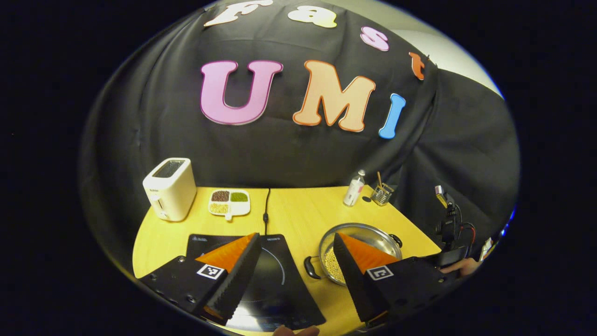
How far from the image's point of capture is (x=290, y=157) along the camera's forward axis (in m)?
0.614

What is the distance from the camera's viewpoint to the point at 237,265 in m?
0.078

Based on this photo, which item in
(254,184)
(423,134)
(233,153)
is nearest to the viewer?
(233,153)

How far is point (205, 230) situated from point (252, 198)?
248 mm

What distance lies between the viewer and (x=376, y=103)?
54.7 centimetres

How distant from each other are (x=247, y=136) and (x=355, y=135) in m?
0.459

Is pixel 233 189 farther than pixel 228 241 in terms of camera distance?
Yes

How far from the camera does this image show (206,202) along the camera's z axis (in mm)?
476

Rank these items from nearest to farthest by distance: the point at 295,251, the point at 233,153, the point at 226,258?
the point at 226,258 → the point at 295,251 → the point at 233,153

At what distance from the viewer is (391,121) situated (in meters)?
0.624

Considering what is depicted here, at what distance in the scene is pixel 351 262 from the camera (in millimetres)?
85

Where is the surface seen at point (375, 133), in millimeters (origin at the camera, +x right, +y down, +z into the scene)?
(371, -206, 639)

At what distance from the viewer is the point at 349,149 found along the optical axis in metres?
0.659

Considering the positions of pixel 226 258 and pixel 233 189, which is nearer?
pixel 226 258

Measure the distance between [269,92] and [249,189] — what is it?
1.479 feet

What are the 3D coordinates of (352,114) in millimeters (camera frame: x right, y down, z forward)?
(222, -264, 547)

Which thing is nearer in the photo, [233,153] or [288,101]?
[288,101]

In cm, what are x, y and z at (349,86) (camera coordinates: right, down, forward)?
(19.8, -37.4, 47.2)

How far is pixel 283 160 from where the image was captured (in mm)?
613

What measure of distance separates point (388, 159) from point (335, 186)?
37.0 centimetres

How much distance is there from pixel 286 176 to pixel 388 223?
51.5 cm

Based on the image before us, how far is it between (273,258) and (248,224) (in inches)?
7.06

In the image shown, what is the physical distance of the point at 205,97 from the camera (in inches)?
15.39
